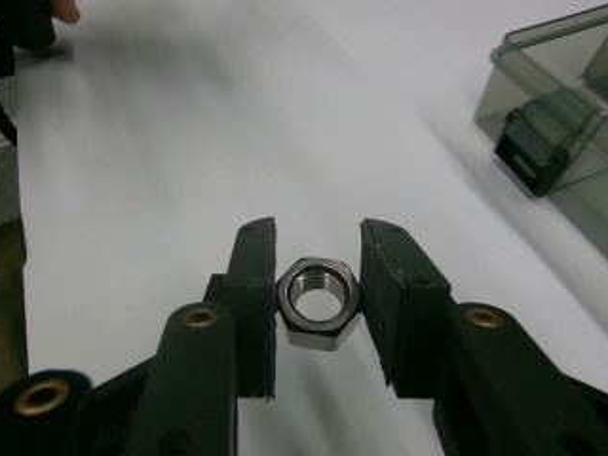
Q: Find which of the point at (603,44) and the steel nut @ (318,303) lies farther from the camera. Answer in a sentence.
A: Checking the point at (603,44) against the steel nut @ (318,303), the farther from the camera turns out to be the point at (603,44).
Q: Estimate how far from the lens the point at (67,179) is. Answer in a sentence.
A: The depth of the point at (67,179) is 17.8 cm.
Q: Is the point at (426,234) or is the point at (261,122) the farther one from the camera? Answer in a sentence.
A: From the camera's viewpoint, the farther of the point at (426,234) and the point at (261,122) is the point at (261,122).
Q: How far from the camera would you say the point at (314,133) is? Answer in a sentence.
A: The camera sees the point at (314,133) at a depth of 19.2 cm.
Q: Next: the point at (54,285) or the point at (257,59), which is closer to the camera? Answer in a sentence.
A: Of the point at (54,285) and the point at (257,59), the one in front from the camera's view is the point at (54,285).
